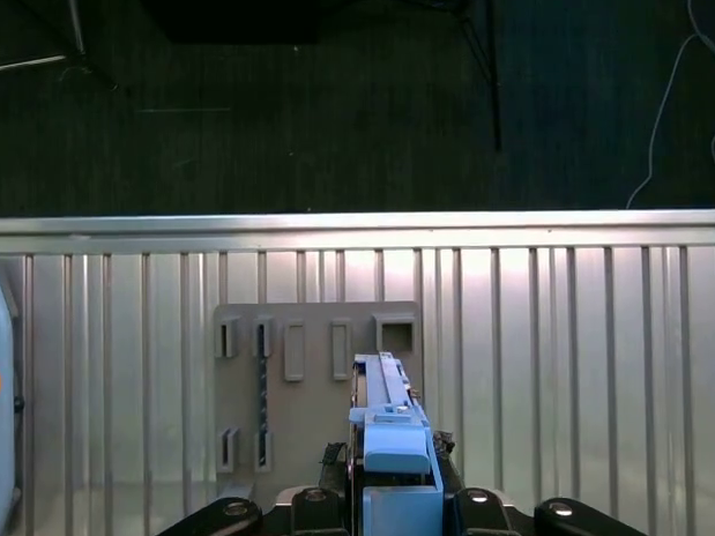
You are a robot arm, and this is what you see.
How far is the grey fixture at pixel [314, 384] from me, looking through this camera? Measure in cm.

45.2 cm

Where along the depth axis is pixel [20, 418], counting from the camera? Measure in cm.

44.7 cm

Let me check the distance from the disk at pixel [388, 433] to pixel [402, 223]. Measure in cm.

34.8 cm

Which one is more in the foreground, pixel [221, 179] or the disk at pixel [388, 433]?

the disk at pixel [388, 433]

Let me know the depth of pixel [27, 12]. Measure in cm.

94.2 cm

